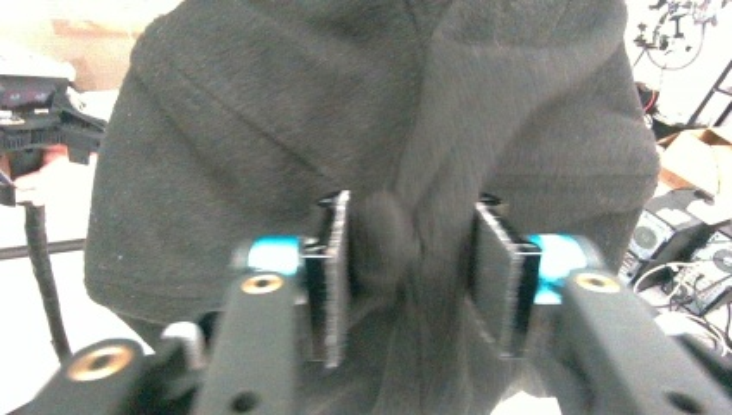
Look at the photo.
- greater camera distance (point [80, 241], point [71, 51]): Point [71, 51].
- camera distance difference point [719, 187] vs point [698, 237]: 0.58 m.
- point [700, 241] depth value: 1.34 m.
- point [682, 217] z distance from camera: 1.30 m.
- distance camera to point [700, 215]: 1.30 m.
